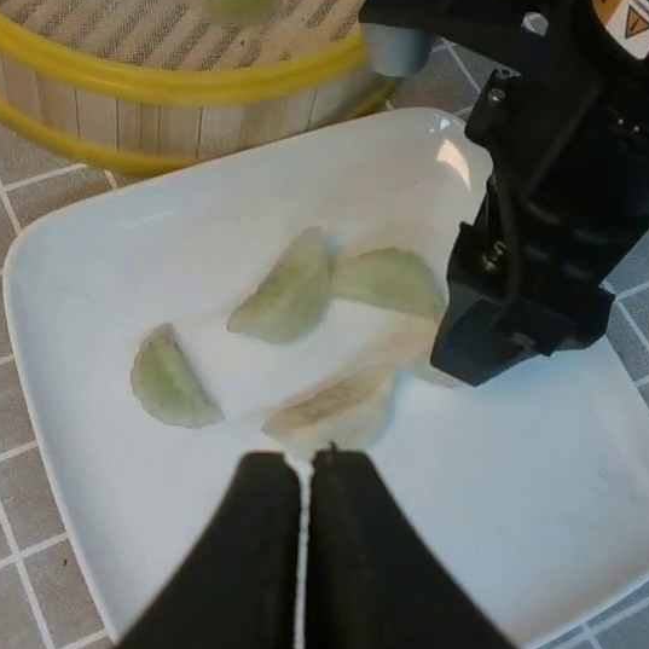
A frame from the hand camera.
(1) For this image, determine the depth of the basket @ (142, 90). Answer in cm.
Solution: About 44.2cm
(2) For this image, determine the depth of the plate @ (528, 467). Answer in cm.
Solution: About 45.3cm
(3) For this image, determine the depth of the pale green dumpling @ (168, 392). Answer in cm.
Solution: About 43.5cm
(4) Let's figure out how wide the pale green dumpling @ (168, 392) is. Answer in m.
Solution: About 0.025m
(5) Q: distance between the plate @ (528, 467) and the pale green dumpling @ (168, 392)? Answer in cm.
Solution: About 15.2cm
